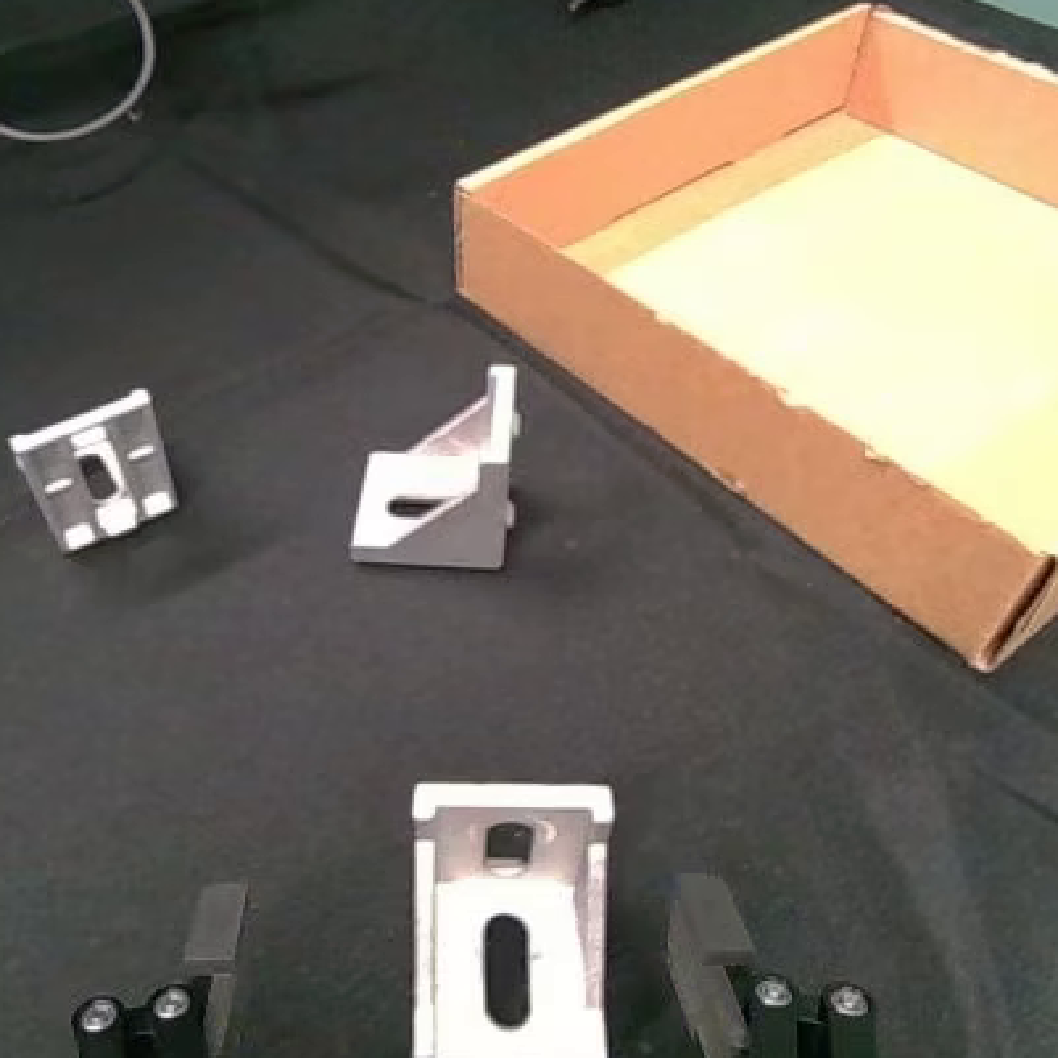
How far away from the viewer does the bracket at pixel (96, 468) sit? 27.3 centimetres
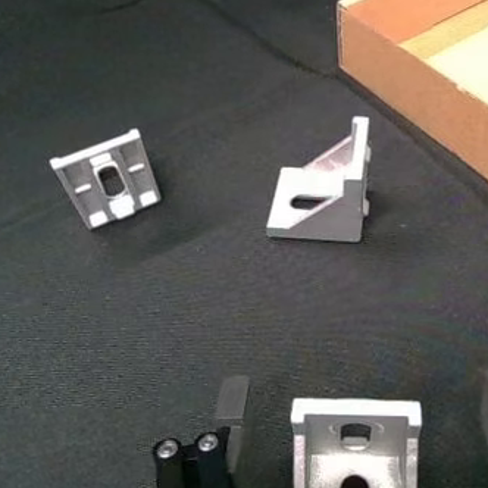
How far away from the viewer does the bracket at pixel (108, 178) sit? 24.1 centimetres
